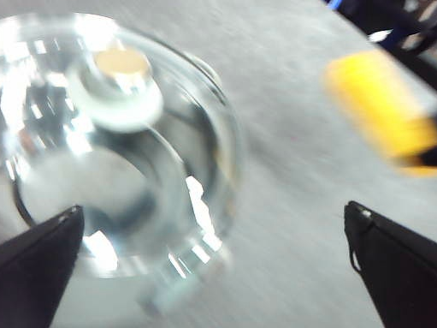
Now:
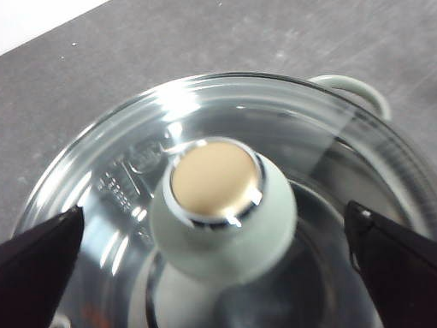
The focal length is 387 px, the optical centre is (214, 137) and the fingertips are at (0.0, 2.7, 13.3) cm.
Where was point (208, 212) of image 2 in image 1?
[114, 77]
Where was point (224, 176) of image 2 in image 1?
[126, 64]
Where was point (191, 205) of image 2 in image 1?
[104, 70]
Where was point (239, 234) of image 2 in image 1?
[124, 99]
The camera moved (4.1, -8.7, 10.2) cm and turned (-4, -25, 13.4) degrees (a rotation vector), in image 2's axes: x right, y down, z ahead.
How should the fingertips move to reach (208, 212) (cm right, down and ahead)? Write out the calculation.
Match in image 1: (114, 77)
Lens distortion: small
Corrected for the turn = (114, 77) rotated by (4, 25, -13.4) degrees = (270, 55)
Shift in y = 55 - 212 = -157 px
Pixels from centre = 55 - 137 = -82 px
Depth = (focal length × move down - pixels from centre × move ahead) / shift = (387 × (-8.7) - (-82) × 10.2) / (-157) = (-3366.9 - (-836.4)) / (-157) = -2530.5 / (-157) = 16.1 cm
Right of the camera = (x - centre x) × depth / focal length = (208 - 214) × 16.1 / 387 = -0.2 cm
Down from the camera = (y - centre y) × depth / focal length = (212 - 137) × 16.1 / 387 = 3.1 cm
From the fingertips = (right, down, depth) - fingertips = (-0.2, 3.1, 16.1) - (0.0, 2.7, 13.3) = (-0.2, 0.4, 2.8) cm
Between the fingers? no
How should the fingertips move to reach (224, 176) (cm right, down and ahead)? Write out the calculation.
Match in image 1: (126, 64)
Lens distortion: small
Corrected for the turn = (126, 64) rotated by (4, 25, -13.4) degrees = (278, 39)
Shift in y = 39 - 176 = -137 px
Pixels from centre = 39 - 137 = -98 px
Depth = (focal length × move down - pixels from centre × move ahead) / shift = (387 × (-8.7) - (-98) × 10.2) / (-137) = (-3366.9 - (-999.6)) / (-137) = -2367.3 / (-137) = 17.3 cm
Right of the camera = (x - centre x) × depth / focal length = (224 - 214) × 17.3 / 387 = 0.4 cm
Down from the camera = (y - centre y) × depth / focal length = (176 - 137) × 17.3 / 387 = 1.7 cm
From the fingertips = (right, down, depth) - fingertips = (0.4, 1.7, 17.3) - (0.0, 2.7, 13.3) = (0.4, -1.0, 4.0) cm
Between the fingers? no
